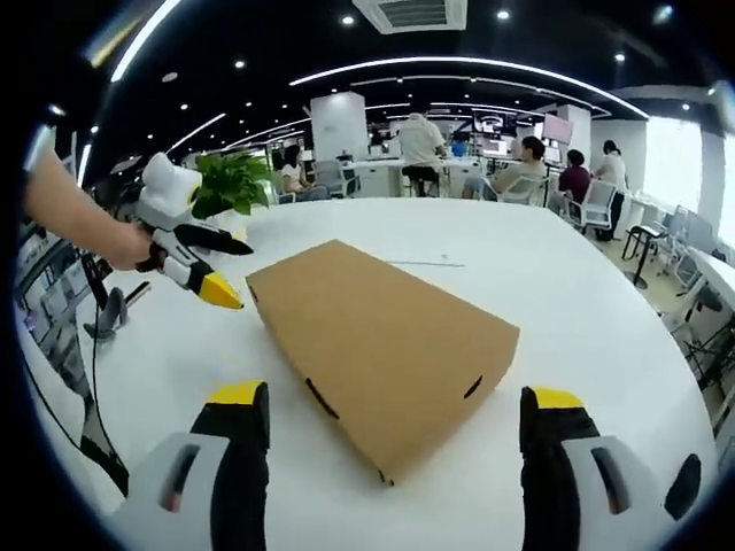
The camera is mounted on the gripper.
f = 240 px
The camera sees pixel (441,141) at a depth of 90 inches.
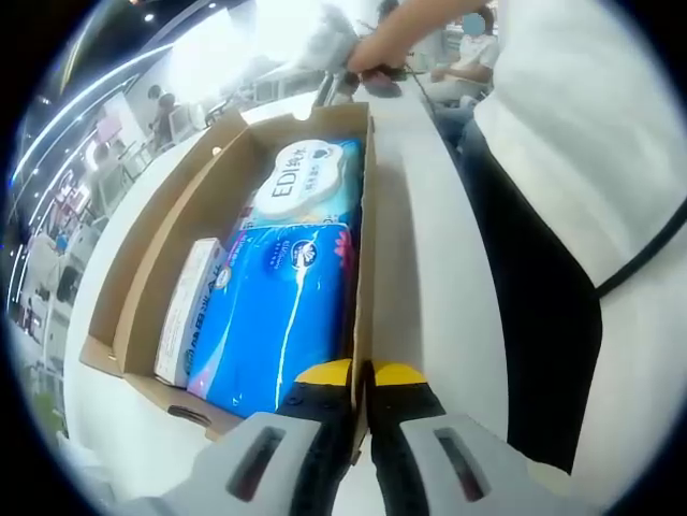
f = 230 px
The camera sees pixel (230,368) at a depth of 4 inches.
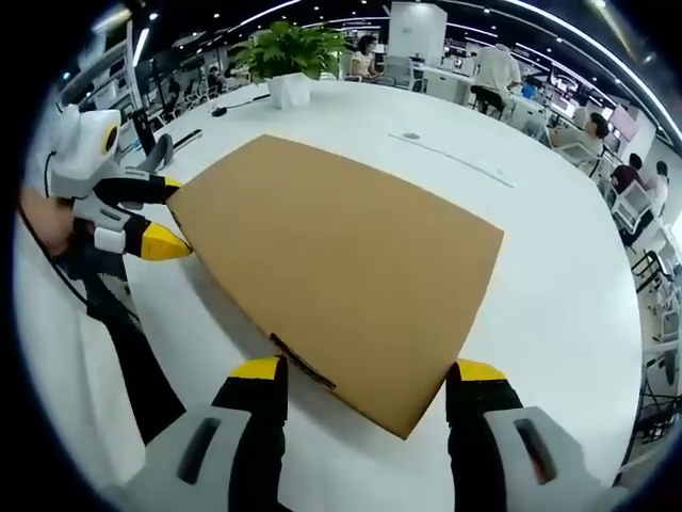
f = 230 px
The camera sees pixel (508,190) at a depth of 14 inches.
